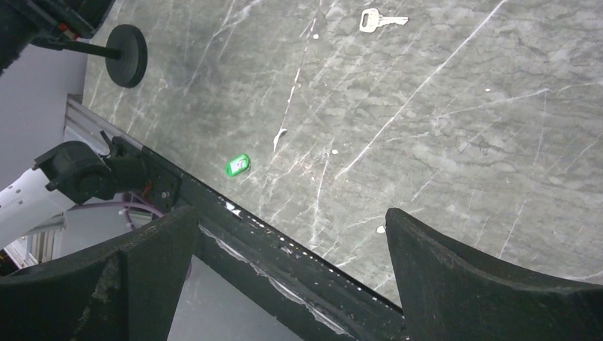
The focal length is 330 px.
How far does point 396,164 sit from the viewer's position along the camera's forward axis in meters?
0.359

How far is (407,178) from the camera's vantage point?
13.96 inches

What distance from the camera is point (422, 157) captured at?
0.345m

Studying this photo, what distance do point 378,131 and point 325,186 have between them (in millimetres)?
96

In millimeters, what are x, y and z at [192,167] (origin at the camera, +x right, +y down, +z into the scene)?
(-178, -5, 530)

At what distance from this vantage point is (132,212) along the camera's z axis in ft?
2.037

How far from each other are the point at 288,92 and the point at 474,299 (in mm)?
379

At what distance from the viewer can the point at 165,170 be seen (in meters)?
0.551

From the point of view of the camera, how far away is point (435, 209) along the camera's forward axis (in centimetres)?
34.2

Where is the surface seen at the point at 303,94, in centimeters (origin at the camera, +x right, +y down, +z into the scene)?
(0.2, -9.6, 41.2)

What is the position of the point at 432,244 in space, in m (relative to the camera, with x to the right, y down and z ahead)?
(0.039, 0.022, 0.098)

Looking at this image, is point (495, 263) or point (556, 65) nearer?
point (495, 263)

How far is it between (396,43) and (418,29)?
2.6 cm

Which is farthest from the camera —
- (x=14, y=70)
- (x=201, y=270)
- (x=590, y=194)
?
(x=14, y=70)

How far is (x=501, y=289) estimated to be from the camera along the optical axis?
6.2 cm

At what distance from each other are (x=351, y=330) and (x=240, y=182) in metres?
0.250

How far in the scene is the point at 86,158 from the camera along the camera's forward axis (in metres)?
0.472

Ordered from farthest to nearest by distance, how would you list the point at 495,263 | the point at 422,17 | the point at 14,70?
the point at 14,70
the point at 422,17
the point at 495,263

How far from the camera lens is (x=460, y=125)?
1.062ft

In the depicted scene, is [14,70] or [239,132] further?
[14,70]

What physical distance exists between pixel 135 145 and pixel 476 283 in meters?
0.641

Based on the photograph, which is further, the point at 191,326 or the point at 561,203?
the point at 191,326

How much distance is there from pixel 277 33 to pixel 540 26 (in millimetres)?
285
